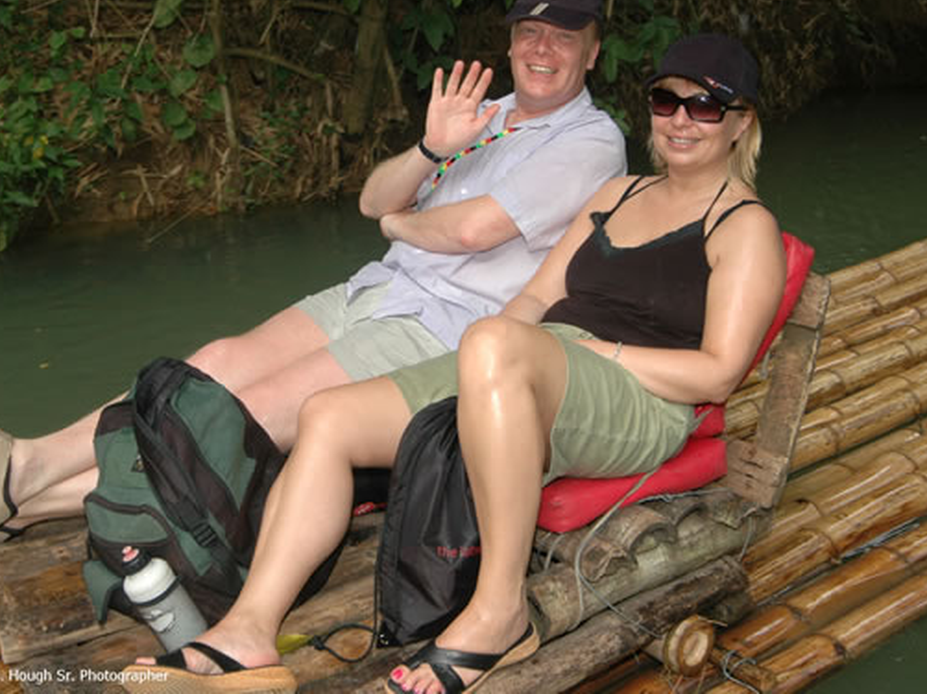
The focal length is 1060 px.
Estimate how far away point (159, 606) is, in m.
2.18
